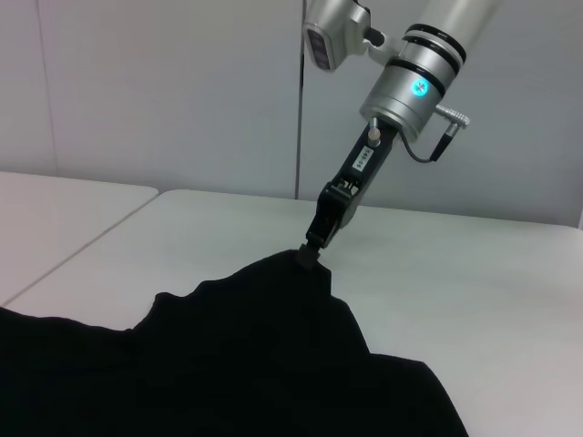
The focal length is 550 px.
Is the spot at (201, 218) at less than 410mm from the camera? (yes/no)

no

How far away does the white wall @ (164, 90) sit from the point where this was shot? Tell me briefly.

Somewhere near 780mm.

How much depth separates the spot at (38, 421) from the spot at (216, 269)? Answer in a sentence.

My estimate is 218mm.

